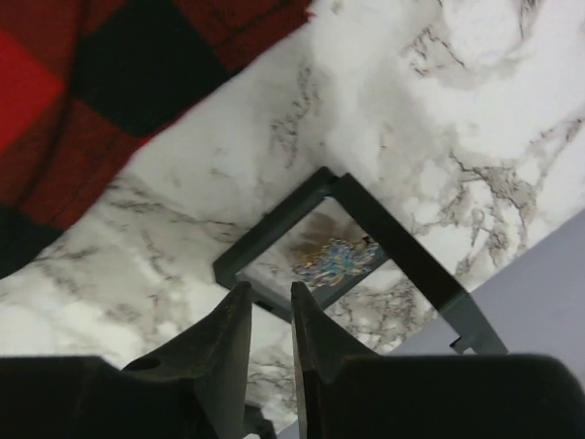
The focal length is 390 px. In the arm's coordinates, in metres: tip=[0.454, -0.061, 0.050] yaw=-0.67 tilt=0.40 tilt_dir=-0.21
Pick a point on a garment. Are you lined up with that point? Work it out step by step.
Garment: at (77, 79)
Going straight down, the gripper lands at: (250, 246)
Error right in the image ≈ -0.044 m
Error up in the image ≈ 0.077 m
Image right, in the arm's axes = (cos(yaw), sin(yaw)) = (cos(-0.67), sin(-0.67)) = (0.784, -0.621)
Image up, in the arm's axes = (-sin(yaw), cos(yaw)) = (0.621, 0.784)
Move = error right × image right + error up × image up = -0.044 × (0.784, -0.621) + 0.077 × (0.621, 0.784) = (0.013, 0.088) m
Goal = tip + move = (0.454, -0.061) + (0.013, 0.088) = (0.467, 0.027) m
Length of the move = √(0.013² + 0.088²) = 0.089 m
Lined up (within 0.02 m)? 0.089 ≥ 0.02, so no
